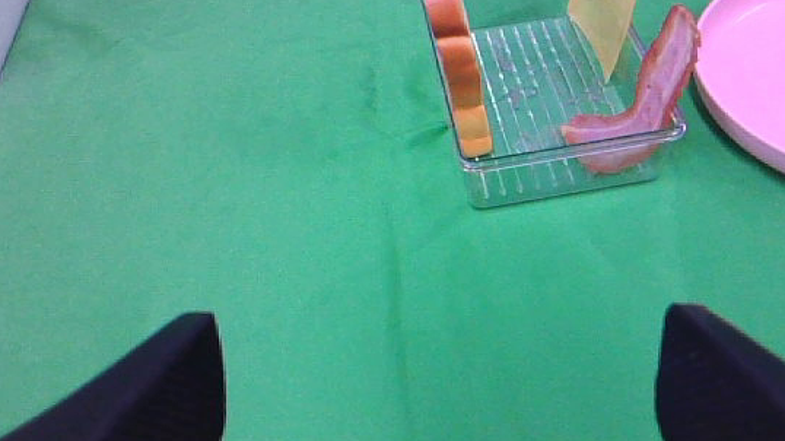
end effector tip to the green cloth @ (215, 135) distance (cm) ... 42
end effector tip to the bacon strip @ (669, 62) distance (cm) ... 35
